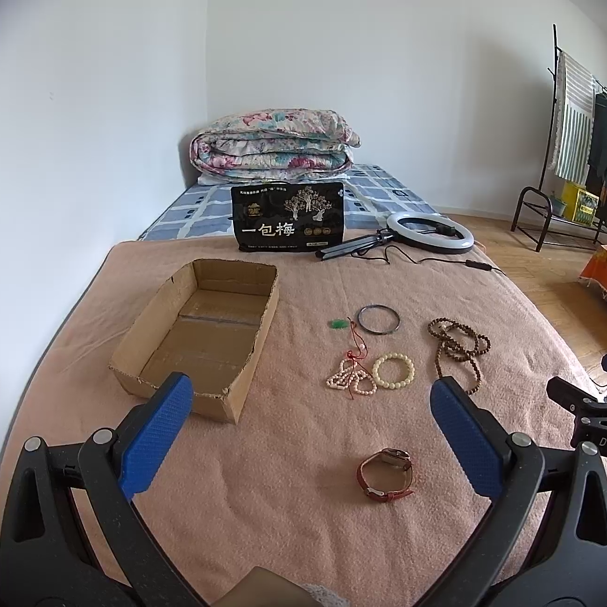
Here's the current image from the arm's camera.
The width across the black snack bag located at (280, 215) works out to 147 mm.
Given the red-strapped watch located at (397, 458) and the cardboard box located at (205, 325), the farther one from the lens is the cardboard box.
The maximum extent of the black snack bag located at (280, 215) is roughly 235 mm.
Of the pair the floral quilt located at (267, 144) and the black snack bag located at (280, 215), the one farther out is the floral quilt.
